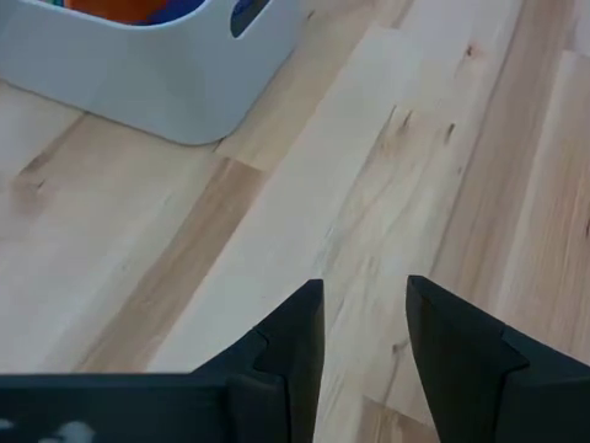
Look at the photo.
The distance from the surface at (243, 32) to the surface at (387, 339) is 17 cm.
Measured from the camera, the basket at (151, 85) is 19 cm away.
The distance between the lens and the surface at (140, 320) is 19 cm.
The surface at (165, 366) appears at a camera distance of 18 cm.
